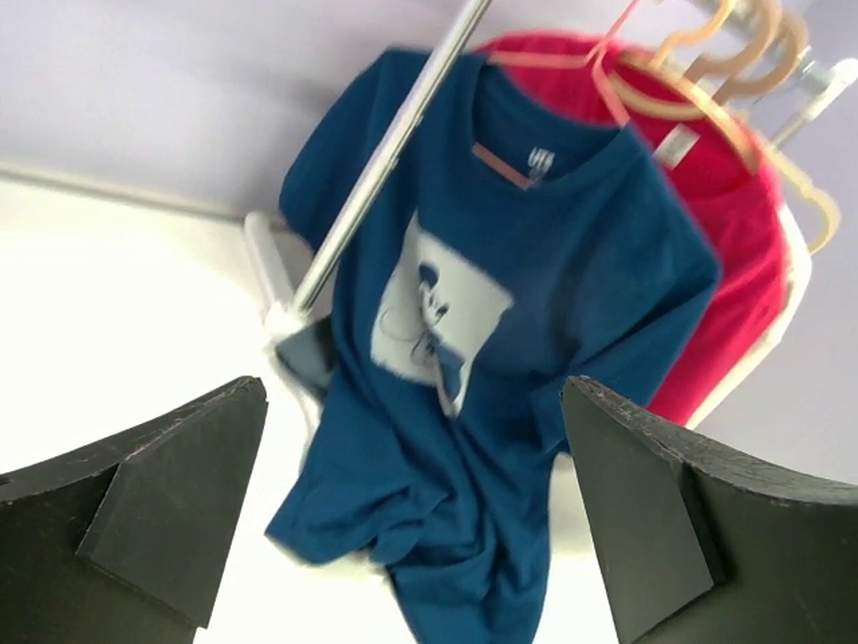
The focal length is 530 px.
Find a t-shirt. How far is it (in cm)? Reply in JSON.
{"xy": [484, 289], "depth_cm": 55.1}
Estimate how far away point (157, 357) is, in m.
0.515
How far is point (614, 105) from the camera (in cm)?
49.7
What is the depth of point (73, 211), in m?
0.586
